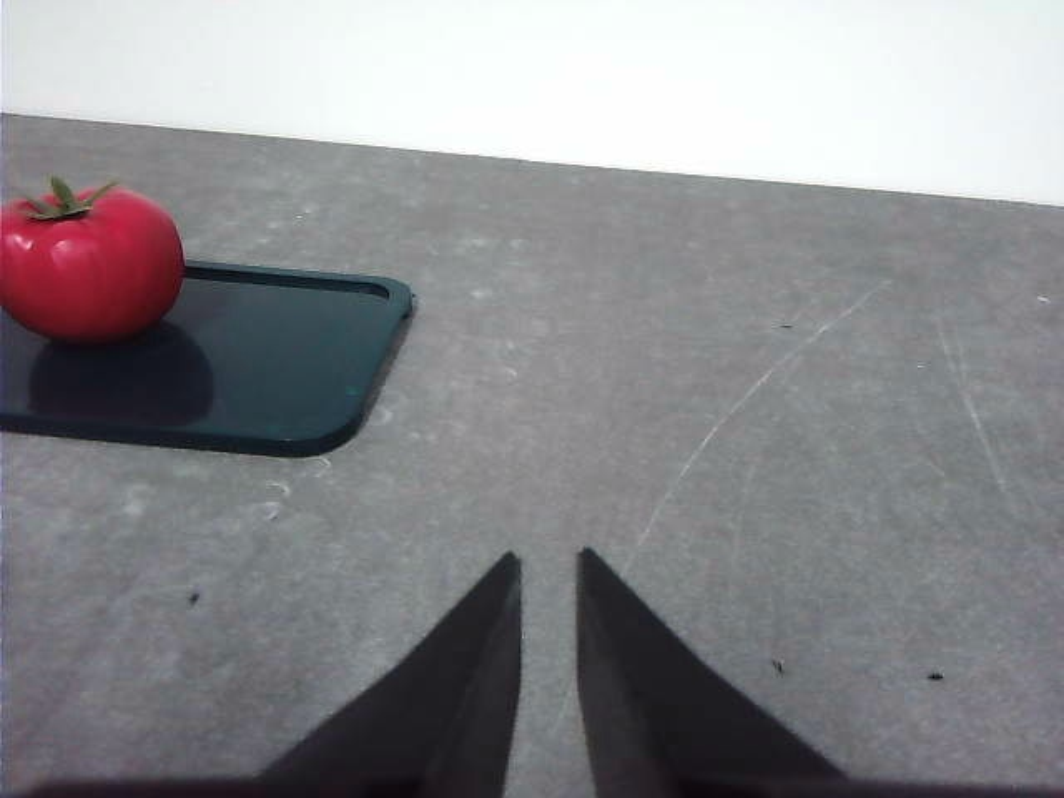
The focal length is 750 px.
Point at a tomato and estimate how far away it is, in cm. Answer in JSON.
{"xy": [88, 261], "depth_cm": 33.1}
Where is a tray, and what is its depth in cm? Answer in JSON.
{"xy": [248, 364], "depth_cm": 36.6}
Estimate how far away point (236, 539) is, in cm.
27.6
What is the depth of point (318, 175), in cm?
60.8
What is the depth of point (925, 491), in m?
0.330
